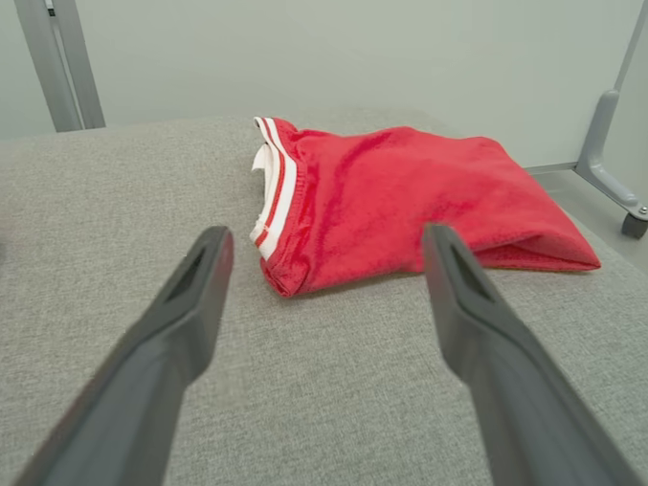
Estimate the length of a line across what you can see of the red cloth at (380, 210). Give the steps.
Physical size ≈ 19.5 cm
Edge pixels: (264, 206), (569, 219)
Size in pixels = √((569 - 264)² + (219 - 206)²) = 305 px
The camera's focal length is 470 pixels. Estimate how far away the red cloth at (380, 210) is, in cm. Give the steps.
Depth = focal length × physical size / size in pixels = 470 × 19.5 / 305 = 30.0 cm
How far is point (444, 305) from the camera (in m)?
0.087
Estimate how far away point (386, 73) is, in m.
0.823
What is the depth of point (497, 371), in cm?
7.1
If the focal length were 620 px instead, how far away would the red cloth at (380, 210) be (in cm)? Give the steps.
Depth = focal length × physical size / size in pixels = 620 × 19.5 / 305 = 39.6 cm
